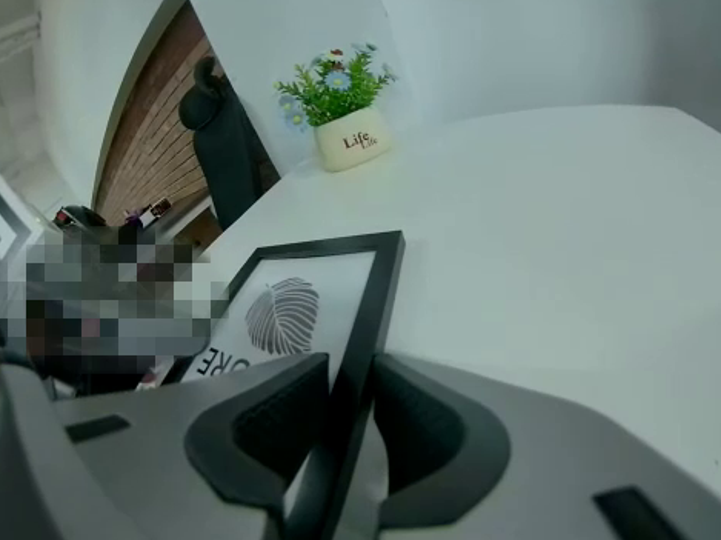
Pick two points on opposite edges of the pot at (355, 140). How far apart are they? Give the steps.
Actual size ≈ 11.3 cm
Edge pixels: (319, 153), (386, 126)
Apparent size = √((386 − 319)² + (153 − 126)²) = 72 px
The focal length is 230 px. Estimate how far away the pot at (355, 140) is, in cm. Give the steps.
Depth = focal length × actual size / apparent size = 230 × 11.3 / 72 = 36.1 cm
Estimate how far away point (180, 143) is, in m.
0.982
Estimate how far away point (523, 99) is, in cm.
31.4
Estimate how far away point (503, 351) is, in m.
0.094
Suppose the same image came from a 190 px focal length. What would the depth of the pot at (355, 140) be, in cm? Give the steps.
Depth = focal length × actual size / apparent size = 190 × 11.3 / 72 = 29.8 cm
